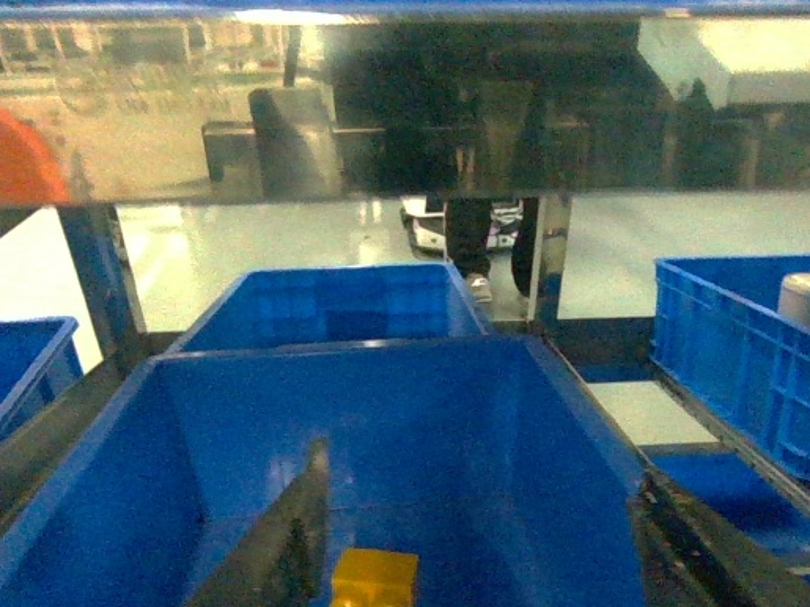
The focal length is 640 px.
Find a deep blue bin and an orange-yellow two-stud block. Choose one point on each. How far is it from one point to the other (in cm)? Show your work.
Deep blue bin: at (581, 420), depth ≈ 44.5 cm
Orange-yellow two-stud block: at (375, 588), depth ≈ 49.0 cm
Offset in the image plane ≈ 20.0 cm
Depth offset = 49.0 − 44.5 = 4.5 cm
Total distance = √(offset in the image plane² + depth offset²) = √(20.0² + 4.5²) = 20.5 cm
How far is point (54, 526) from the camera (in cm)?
35.7
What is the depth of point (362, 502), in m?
0.637
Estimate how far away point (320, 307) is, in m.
1.019
